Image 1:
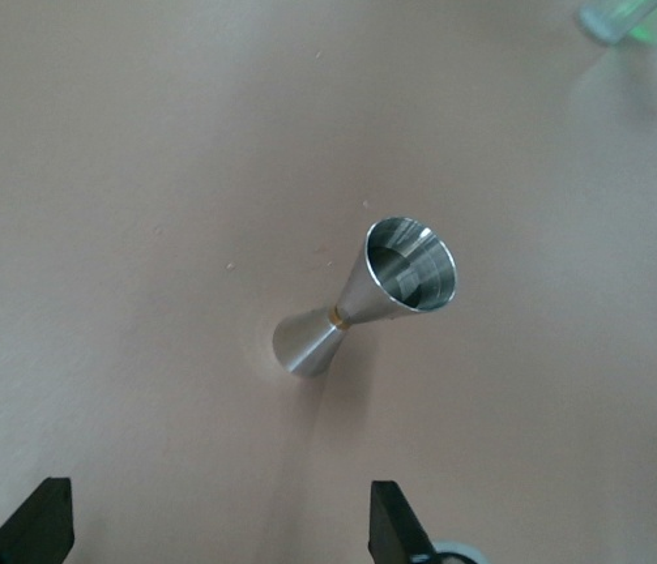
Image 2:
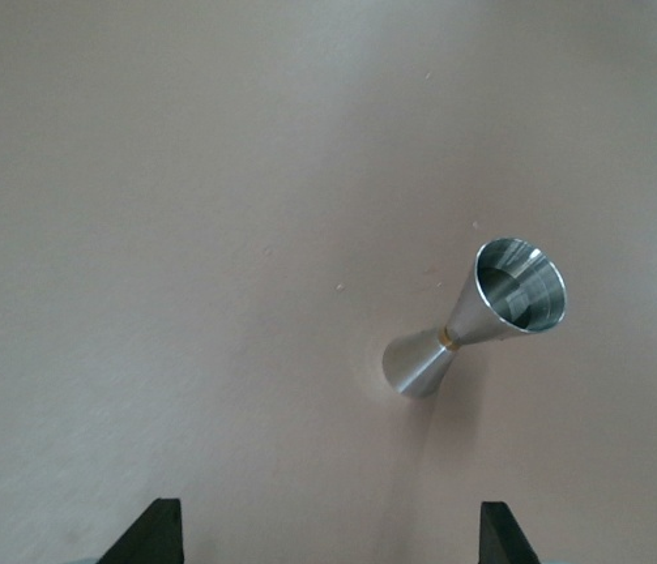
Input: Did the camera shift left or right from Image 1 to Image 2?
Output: left
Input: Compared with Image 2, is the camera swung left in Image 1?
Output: no
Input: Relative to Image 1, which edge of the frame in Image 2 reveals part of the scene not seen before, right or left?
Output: left
